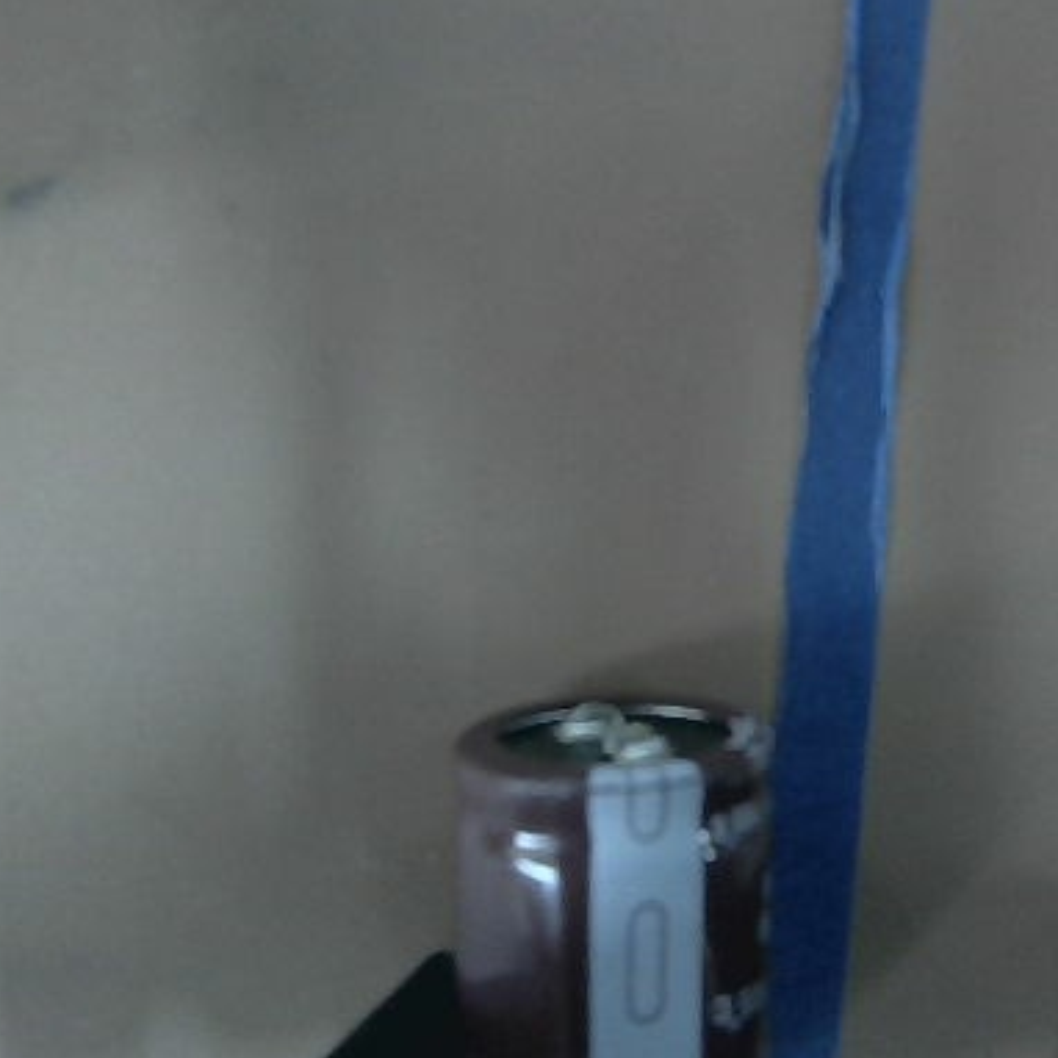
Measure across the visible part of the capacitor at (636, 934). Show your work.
Real size ≈ 2.8 cm
Edges: (458, 934), (765, 934)
Size in the image = 765 - 458 = 307 px
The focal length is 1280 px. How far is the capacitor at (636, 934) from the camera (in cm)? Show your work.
Distance from the camera = focal length * real size / size in the image = 1280 * 2.8 / 307 = 11.7 cm
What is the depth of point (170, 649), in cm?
12.9
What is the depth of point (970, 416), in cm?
13.8
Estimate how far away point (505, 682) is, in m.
0.134
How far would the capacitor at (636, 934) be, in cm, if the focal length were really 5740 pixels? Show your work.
Distance from the camera = focal length * real size / size in the image = 5740 * 2.8 / 307 = 52.4 cm
